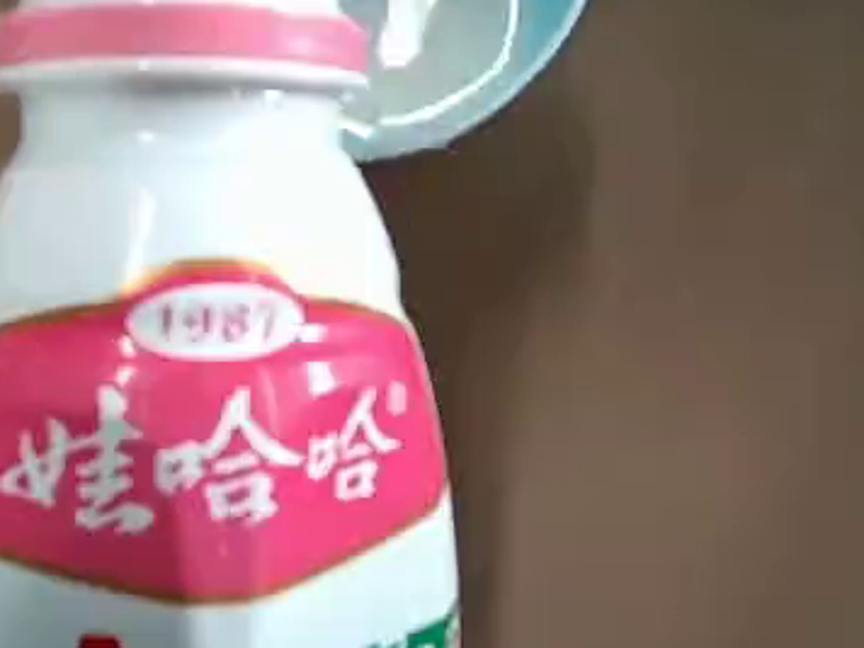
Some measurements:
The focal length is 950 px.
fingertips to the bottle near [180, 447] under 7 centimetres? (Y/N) N
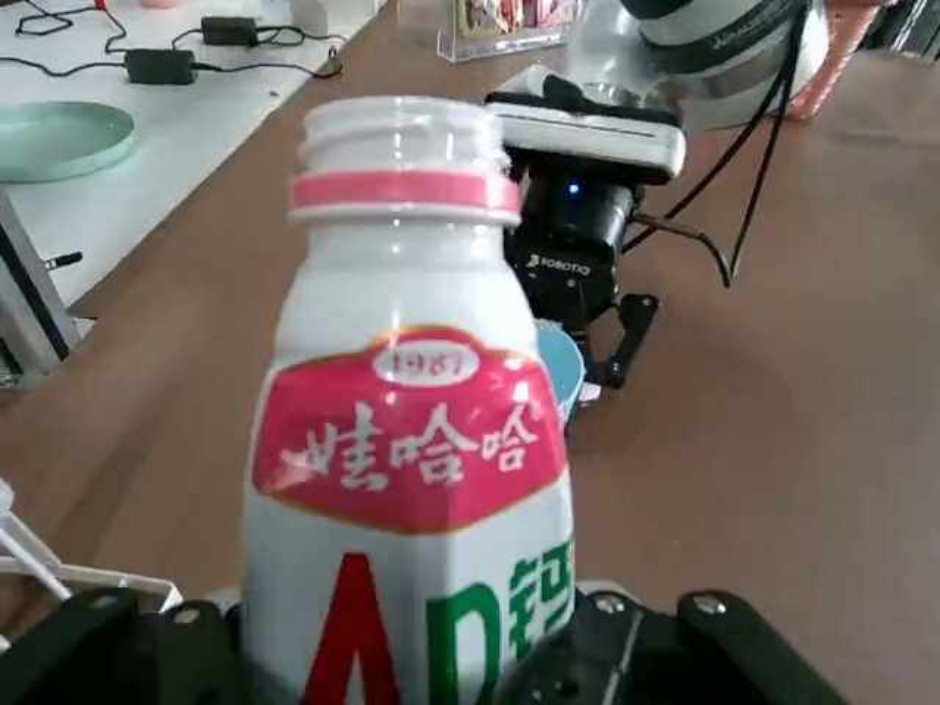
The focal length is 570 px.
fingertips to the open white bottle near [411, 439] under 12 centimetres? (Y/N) Y
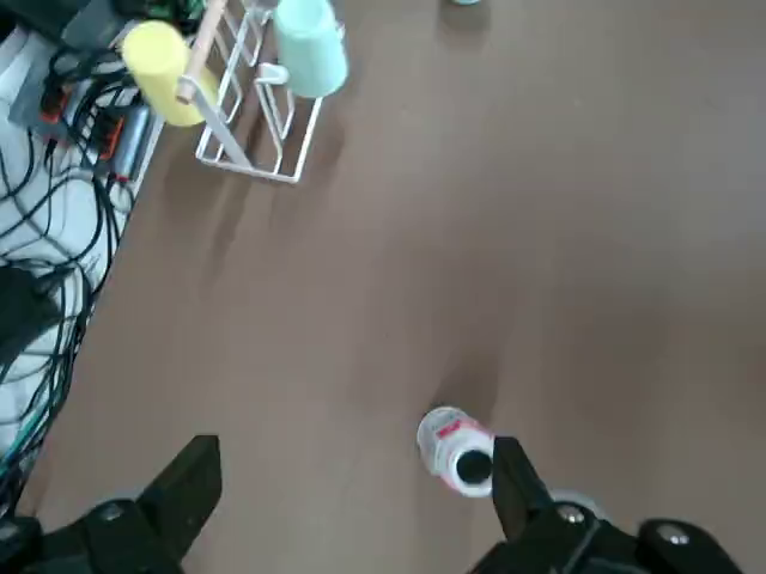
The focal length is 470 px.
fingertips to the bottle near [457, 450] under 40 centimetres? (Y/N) Y
